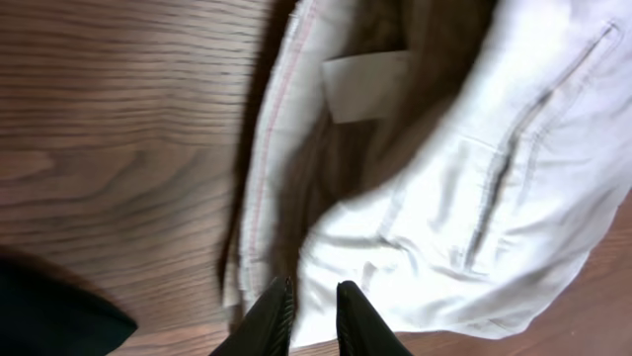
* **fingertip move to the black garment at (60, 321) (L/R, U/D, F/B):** left: 14.0 centimetres / down: 7.5 centimetres / forward: 5.0 centimetres
